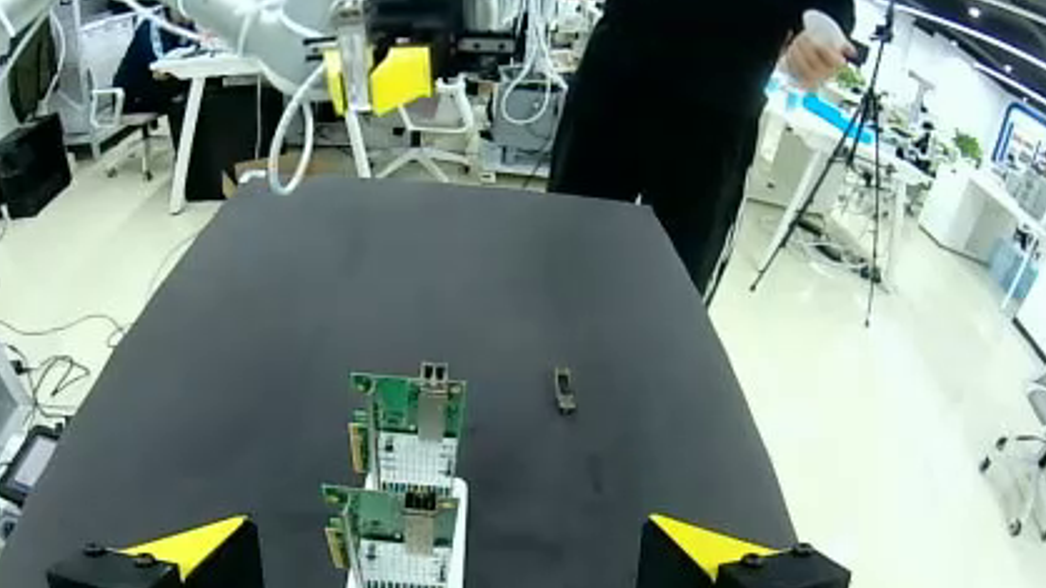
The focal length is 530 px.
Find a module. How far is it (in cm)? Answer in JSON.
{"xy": [406, 431], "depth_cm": 31.2}
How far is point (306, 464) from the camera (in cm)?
41.2
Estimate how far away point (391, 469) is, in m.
0.337
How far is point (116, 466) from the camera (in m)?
0.384
